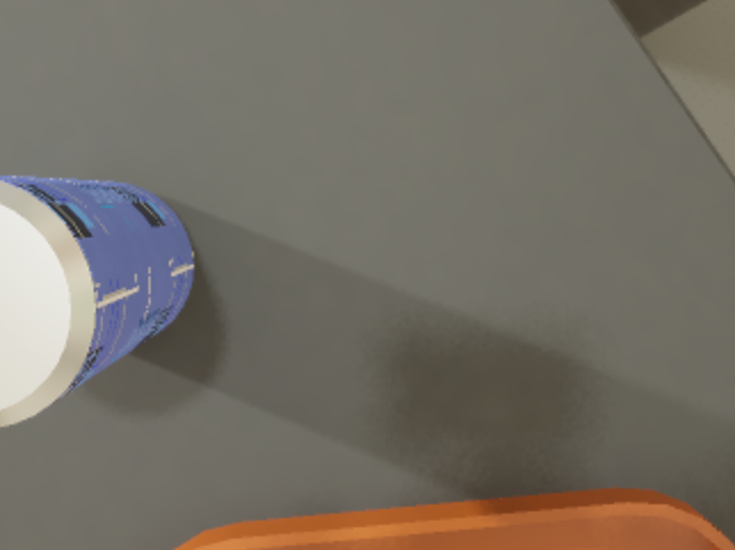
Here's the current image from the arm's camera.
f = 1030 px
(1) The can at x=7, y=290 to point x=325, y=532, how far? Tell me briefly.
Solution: Straight line: 15.9 cm.
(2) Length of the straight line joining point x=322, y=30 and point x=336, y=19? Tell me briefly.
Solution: About 0.6 cm apart.
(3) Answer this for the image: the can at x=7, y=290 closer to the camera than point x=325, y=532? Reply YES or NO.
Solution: YES
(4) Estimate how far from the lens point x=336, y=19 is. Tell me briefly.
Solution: 33.5 cm or so.
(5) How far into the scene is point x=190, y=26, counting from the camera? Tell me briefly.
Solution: The depth is 33.5 cm.
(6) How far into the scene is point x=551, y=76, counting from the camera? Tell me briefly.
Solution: Around 33.7 cm.
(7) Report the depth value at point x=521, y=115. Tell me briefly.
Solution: Roughly 33.8 cm.
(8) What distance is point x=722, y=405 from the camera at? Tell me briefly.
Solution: Estimated at 34.6 cm.
